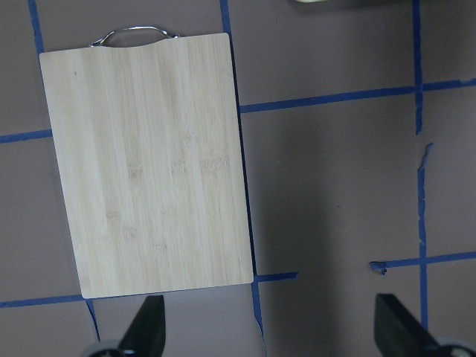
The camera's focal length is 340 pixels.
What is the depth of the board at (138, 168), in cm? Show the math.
Real size ~ 24.1 cm
Opposite edges: (61, 177), (241, 157)
Apparent size = sqrt((241 - 61)**2 + (177 - 157)**2) = 181 px
Distance from the camera = focal length * real size / apparent size = 340 * 24.1 / 181 = 45.3 cm
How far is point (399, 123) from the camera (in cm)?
45.5
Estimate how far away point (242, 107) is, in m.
0.46
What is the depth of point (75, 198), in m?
0.46
